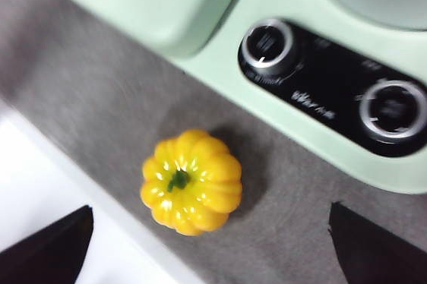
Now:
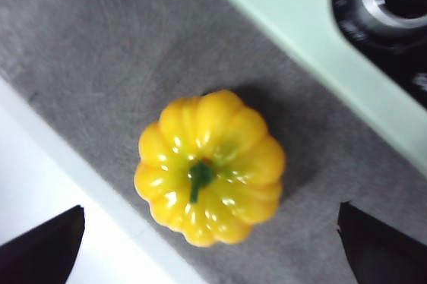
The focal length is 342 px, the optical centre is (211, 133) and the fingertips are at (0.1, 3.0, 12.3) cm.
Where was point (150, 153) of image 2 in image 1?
[150, 174]
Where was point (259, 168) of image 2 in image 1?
[218, 171]
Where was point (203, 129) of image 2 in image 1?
[179, 151]
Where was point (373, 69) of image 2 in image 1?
[270, 95]
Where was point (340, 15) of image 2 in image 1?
[244, 69]
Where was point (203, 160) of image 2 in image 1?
[180, 170]
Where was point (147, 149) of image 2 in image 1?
[148, 171]
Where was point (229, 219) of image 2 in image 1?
[203, 210]
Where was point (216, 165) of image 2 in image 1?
[189, 172]
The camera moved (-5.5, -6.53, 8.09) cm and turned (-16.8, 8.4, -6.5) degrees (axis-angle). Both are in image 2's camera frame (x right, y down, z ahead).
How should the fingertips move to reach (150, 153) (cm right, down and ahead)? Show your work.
Same point in image 1: (150, 174)
Lens distortion: small
With the camera's turn undone = (150, 174) rotated by (16.8, -8.4, 6.5) degrees = (97, 62)
Disparity in y = 62 − 153 = -91 px
Pixels from centre = 62 − 133 = -71 px
Depth = (focal length × move down − pixels from centre × move ahead) ÷ disparity = (342 × (-6.53) − (-71) × 8.09) ÷ (-91) = (-2233.26 − (-574.39)) ÷ (-91) = -1658.87 ÷ (-91) = 18.2 cm
Right of the camera = (x − centre x) × depth ÷ focal length = (150 − 211) × 18.2 ÷ 342 = -3.2 cm
Down from the camera = (y − centre y) × depth ÷ focal length = (153 − 133) × 18.2 ÷ 342 = 1.1 cm
From the fingertips = (right, down, depth) − fingertips = (-3.2, 1.1, 18.2) − (0.1, 3.0, 12.3) = (-3.3, -1.9, 5.9) cm
Between the fingers? no
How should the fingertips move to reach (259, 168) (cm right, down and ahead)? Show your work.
Same point in image 1: (218, 171)
Lens distortion: small
With the camera's turn undone = (218, 171) rotated by (16.8, -8.4, 6.5) degrees = (169, 67)
Disparity in y = 67 − 168 = -101 px
Pixels from centre = 67 − 133 = -66 px
Depth = (focal length × move down − pixels from centre × move ahead) ÷ disparity = (342 × (-6.53) − (-66) × 8.09) ÷ (-101) = (-2233.26 − (-533.94)) ÷ (-101) = -1699.32 ÷ (-101) = 16.8 cm
Right of the camera = (x − centre x) × depth ÷ focal length = (259 − 211) × 16.8 ÷ 342 = 2.4 cm
Down from the camera = (y − centre y) × depth ÷ focal length = (168 − 133) × 16.8 ÷ 342 = 1.7 cm
From the fingertips = (right, down, depth) − fingertips = (2.4, 1.7, 16.8) − (0.1, 3.0, 12.3) = (2.3, -1.3, 4.5) cm
Between the fingers? no
